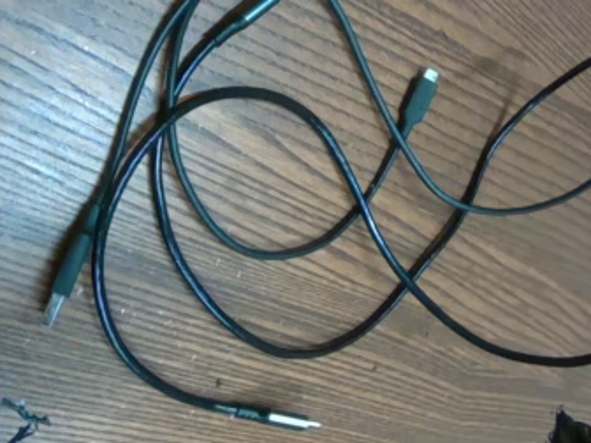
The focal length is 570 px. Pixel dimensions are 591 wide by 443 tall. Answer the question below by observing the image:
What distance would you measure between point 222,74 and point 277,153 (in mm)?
44

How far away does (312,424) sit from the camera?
0.297m

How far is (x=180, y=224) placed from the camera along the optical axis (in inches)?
9.78

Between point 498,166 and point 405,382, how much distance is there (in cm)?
14.6

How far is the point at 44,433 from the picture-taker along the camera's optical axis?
225 mm

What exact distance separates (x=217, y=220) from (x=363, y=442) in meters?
0.161

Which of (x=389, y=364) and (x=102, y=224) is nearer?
(x=102, y=224)

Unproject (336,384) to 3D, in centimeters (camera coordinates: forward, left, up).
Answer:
(30.8, -2.2, -8.8)

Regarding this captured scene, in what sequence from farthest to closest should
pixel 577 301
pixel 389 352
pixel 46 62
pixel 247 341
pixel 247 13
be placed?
pixel 577 301 > pixel 389 352 > pixel 247 341 > pixel 247 13 > pixel 46 62

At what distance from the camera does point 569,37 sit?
38.8cm

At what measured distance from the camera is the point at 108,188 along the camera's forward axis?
0.228 metres

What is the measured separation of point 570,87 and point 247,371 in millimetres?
293

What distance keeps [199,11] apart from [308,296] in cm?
14.4

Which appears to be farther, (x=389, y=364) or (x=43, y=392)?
(x=389, y=364)

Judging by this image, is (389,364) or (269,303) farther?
(389,364)

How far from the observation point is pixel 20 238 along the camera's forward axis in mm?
213

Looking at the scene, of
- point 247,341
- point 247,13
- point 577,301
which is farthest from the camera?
point 577,301

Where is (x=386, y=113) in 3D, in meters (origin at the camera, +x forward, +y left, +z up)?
(0.301, -0.047, 0.056)

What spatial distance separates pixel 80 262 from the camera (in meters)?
0.220

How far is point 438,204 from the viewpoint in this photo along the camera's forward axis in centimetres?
33.6

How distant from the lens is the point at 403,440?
342 millimetres

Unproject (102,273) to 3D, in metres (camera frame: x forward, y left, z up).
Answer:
(0.227, 0.078, -0.021)

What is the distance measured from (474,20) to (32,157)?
0.833 ft
